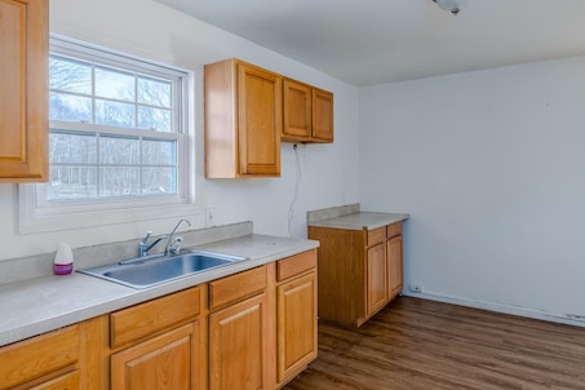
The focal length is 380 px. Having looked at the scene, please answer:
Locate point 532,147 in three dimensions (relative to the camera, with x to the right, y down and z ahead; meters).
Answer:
(2.25, -0.44, 3.35)

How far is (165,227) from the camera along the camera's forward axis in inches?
93.7

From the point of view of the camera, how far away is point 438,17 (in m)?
2.40

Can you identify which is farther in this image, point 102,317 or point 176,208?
point 176,208

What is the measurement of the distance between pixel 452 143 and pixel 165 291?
3.20m

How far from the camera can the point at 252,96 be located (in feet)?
8.23

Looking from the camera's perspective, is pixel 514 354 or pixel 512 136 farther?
pixel 512 136

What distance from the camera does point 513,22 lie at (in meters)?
2.44

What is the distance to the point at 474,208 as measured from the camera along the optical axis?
3.69 m

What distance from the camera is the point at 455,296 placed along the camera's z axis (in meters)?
3.83

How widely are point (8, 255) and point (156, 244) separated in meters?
0.69

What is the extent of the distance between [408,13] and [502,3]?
0.56 m

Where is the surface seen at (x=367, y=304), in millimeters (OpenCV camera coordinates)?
(665, 951, 3291)

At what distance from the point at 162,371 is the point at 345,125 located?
10.4 feet

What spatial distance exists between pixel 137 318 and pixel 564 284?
352 cm

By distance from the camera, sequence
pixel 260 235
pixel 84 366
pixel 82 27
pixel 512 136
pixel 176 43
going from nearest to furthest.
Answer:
pixel 84 366
pixel 82 27
pixel 176 43
pixel 260 235
pixel 512 136

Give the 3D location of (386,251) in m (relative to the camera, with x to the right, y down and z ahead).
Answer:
(0.93, 0.54, 3.63)

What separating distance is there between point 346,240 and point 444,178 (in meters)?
1.37

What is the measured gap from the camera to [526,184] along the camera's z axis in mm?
3400

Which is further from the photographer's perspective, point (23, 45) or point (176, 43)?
point (176, 43)

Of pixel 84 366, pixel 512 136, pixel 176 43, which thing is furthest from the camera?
pixel 512 136

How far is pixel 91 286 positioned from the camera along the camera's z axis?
1.67 metres

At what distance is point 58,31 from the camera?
1877mm
